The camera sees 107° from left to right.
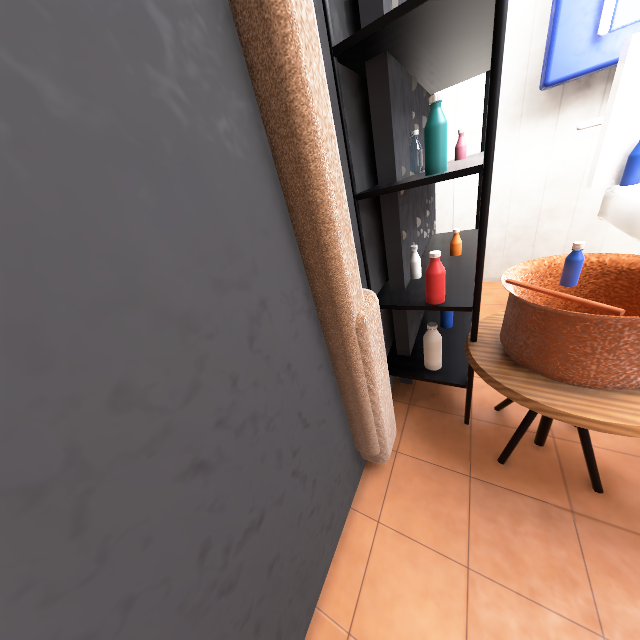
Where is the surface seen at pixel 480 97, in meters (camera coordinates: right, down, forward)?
(1.156, -1.602, 1.706)

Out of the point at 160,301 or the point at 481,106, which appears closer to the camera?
the point at 160,301

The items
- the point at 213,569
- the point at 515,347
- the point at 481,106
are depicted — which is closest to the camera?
the point at 213,569

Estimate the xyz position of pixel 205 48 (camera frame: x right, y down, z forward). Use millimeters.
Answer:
(-180, -428, 373)

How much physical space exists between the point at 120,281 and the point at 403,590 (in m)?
1.16

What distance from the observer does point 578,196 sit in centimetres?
173.6

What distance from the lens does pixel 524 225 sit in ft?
6.44

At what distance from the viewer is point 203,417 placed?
404 millimetres

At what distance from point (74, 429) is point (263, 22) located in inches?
25.95

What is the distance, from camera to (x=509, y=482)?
0.94m

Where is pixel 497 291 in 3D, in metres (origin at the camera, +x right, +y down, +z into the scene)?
(1.592, -0.256, 2.125)

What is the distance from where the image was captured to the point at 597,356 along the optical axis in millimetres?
606

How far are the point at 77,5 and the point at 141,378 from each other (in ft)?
1.39

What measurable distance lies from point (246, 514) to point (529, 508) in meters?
1.02

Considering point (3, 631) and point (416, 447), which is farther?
point (416, 447)

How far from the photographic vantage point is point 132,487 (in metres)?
0.32

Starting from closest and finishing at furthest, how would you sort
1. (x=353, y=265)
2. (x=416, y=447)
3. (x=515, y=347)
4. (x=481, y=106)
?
(x=353, y=265)
(x=515, y=347)
(x=416, y=447)
(x=481, y=106)

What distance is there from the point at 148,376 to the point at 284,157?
48.1cm

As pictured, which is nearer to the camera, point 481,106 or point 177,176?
point 177,176

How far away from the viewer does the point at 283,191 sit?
539 millimetres

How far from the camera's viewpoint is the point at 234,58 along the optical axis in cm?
41.8

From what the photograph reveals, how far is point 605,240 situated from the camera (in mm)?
1790

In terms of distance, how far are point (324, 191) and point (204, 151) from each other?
0.779 feet
